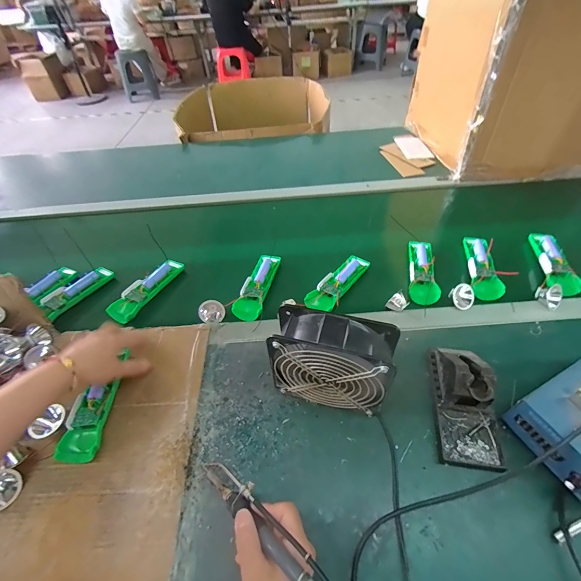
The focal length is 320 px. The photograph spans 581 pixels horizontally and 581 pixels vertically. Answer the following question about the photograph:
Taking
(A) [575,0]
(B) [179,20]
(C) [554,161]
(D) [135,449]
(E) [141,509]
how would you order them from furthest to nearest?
(B) [179,20] > (C) [554,161] > (A) [575,0] > (D) [135,449] > (E) [141,509]

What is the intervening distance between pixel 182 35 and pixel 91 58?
0.787 m

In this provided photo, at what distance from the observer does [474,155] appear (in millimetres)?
744

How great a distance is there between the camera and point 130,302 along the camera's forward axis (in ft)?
1.737

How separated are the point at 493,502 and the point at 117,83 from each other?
2.565 meters

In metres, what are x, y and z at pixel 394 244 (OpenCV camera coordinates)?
(0.253, -0.112, 0.776)

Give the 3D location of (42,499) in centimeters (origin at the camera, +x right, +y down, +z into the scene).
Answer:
(-26.9, 22.7, 34.7)

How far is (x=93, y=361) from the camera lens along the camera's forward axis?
0.379 m

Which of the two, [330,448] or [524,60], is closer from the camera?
[330,448]

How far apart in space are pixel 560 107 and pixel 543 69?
4.00 inches

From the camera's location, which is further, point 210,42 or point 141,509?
point 210,42

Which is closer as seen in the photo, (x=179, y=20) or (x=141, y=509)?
(x=141, y=509)

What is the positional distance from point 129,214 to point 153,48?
2.015 m

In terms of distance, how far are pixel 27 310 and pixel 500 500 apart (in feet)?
2.136

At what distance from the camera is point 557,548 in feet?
1.097

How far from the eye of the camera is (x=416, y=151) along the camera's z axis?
0.892 metres

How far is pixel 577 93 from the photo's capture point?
0.642 metres

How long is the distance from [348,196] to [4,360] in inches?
28.52

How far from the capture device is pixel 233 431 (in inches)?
16.57

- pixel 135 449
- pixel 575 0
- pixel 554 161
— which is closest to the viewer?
pixel 135 449

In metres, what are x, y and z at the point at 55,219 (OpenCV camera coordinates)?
(-0.477, -0.145, 0.649)

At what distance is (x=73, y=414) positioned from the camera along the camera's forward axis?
0.391 meters

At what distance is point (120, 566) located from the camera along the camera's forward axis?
31.8cm
